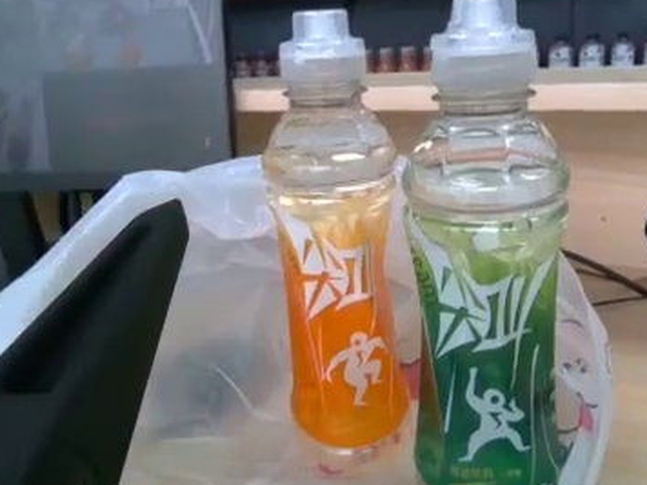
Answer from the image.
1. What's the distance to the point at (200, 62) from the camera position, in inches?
Approximately 19.6 inches.
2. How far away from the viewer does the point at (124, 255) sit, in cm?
About 10.3 centimeters.
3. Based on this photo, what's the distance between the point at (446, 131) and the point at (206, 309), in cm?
Roughly 21.1 centimeters in a straight line.
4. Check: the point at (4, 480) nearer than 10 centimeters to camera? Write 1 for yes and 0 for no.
1
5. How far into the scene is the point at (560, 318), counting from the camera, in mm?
It's roughly 309 millimeters from the lens.
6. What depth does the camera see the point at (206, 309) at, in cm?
37.3 centimeters.
